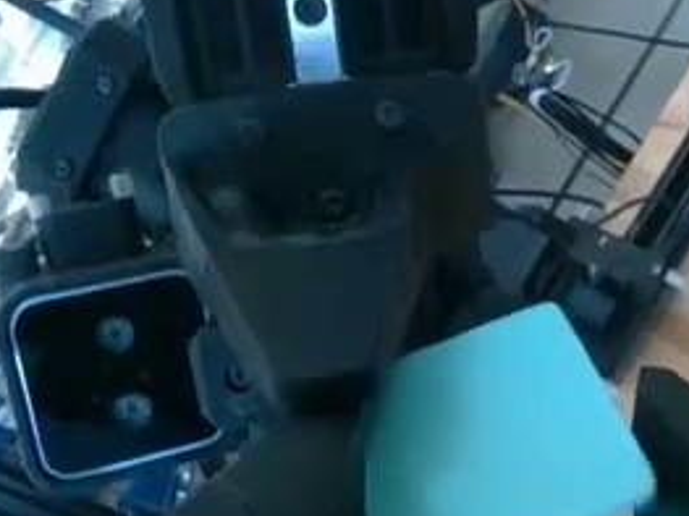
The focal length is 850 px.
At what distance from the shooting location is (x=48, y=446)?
0.199 metres

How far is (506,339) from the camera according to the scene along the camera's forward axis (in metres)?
0.104

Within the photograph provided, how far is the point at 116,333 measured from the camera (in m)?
0.202

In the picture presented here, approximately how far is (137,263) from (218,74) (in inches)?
2.00

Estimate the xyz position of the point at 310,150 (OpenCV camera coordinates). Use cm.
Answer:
(-0.6, -2.0, 16.3)

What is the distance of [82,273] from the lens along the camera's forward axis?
0.200 meters

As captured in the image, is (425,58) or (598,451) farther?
(425,58)

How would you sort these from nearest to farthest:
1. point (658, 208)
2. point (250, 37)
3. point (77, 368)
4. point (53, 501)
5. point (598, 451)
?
point (598, 451), point (250, 37), point (77, 368), point (53, 501), point (658, 208)

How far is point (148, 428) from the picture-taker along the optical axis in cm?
20.4

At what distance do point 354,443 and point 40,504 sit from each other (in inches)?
26.52

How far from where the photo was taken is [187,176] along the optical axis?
6.48 inches

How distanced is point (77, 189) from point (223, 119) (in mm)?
101

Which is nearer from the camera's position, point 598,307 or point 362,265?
point 362,265

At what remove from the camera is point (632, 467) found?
0.291ft

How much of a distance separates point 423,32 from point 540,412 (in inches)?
4.17

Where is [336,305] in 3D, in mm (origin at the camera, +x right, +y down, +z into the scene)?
(-1, 6, 104)

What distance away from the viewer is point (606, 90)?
11.081 ft

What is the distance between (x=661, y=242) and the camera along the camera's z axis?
726mm

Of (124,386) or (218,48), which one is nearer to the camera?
(218,48)

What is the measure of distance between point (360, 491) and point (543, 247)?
60.9cm

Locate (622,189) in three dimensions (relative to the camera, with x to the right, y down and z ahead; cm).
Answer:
(28.9, -7.1, 87.2)

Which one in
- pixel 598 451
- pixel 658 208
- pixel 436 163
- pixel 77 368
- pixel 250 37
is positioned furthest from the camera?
pixel 658 208

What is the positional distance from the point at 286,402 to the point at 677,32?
330.4cm
